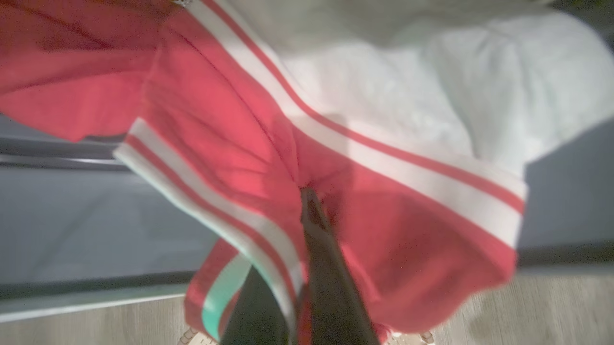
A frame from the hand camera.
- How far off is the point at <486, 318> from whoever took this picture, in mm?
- About 437 millimetres from the camera.
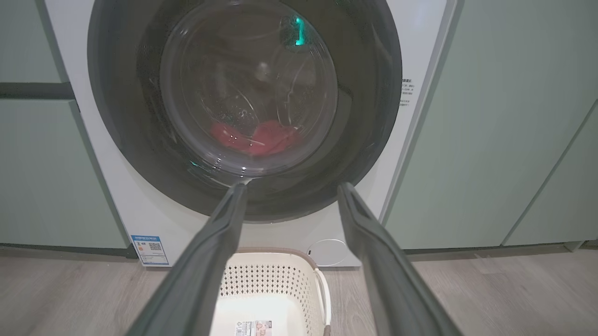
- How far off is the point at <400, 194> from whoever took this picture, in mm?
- About 562 millimetres from the camera.
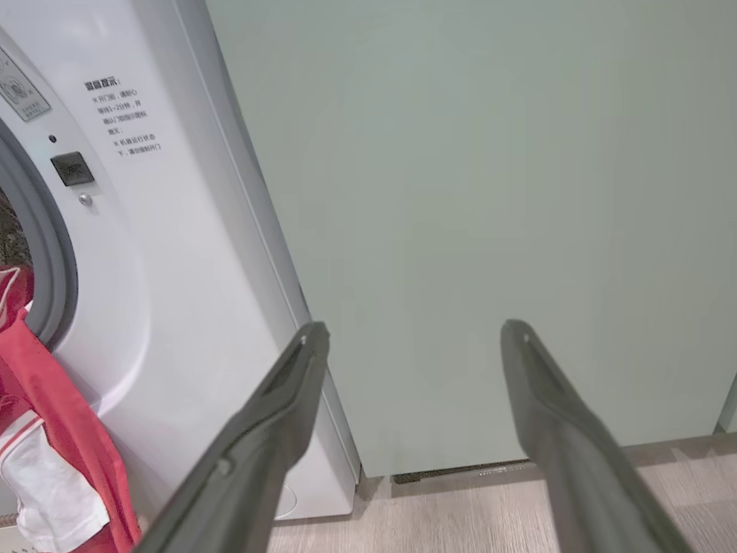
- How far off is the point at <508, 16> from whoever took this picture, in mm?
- About 272 millimetres from the camera.
